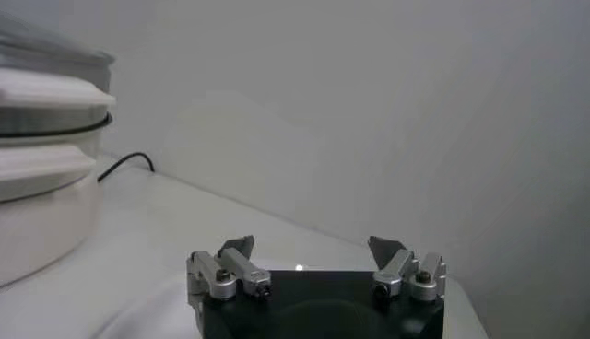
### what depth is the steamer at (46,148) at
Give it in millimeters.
About 252 millimeters.

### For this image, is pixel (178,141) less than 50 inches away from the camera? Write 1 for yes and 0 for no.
1

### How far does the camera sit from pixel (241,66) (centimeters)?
About 54.9 centimeters.

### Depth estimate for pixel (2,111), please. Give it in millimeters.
About 223 millimeters.

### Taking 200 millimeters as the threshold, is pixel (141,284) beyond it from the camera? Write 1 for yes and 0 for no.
1

